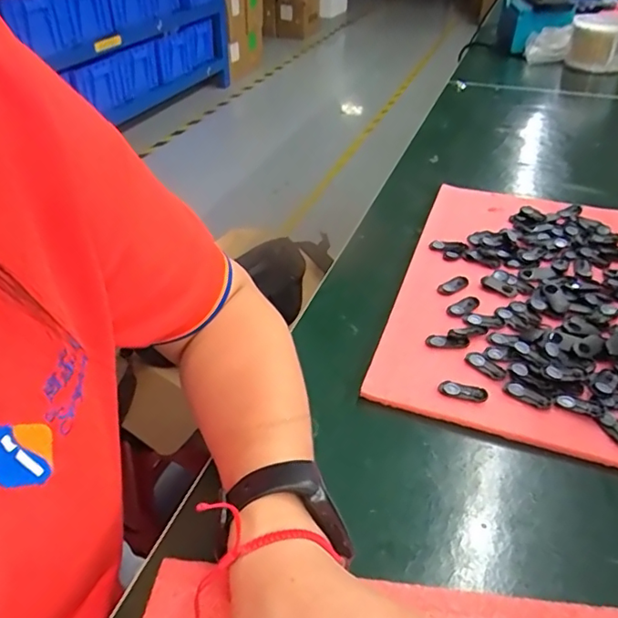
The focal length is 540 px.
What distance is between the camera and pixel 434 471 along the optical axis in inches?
12.80

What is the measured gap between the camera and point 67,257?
9.36 inches

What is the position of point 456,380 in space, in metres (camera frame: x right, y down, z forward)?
(0.101, 0.049, 0.374)

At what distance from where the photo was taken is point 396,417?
14.36 inches

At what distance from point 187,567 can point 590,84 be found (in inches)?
44.66

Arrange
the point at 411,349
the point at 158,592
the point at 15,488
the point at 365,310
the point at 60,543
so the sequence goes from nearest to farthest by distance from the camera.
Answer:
the point at 15,488, the point at 60,543, the point at 158,592, the point at 411,349, the point at 365,310

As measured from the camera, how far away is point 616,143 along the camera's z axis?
2.748 feet

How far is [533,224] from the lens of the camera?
536 millimetres

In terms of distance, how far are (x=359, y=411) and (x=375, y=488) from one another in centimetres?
6.3

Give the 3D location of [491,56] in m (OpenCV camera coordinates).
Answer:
(0.376, -0.519, 1.118)

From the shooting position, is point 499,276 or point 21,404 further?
point 499,276

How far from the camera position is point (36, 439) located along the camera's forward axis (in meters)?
0.214

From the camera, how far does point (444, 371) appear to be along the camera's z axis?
1.247 ft

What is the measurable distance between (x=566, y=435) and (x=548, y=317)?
116mm

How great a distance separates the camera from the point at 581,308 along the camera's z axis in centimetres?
43.1

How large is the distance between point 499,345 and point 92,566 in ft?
0.982

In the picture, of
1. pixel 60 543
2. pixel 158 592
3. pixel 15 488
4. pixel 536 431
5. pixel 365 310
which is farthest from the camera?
pixel 365 310

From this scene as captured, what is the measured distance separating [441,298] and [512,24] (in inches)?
38.14

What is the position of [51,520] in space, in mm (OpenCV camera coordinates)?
(-106, 87, 223)

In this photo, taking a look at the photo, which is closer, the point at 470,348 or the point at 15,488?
the point at 15,488

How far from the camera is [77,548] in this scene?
9.59 inches

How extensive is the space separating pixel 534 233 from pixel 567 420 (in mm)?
236

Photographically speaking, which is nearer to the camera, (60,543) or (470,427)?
(60,543)
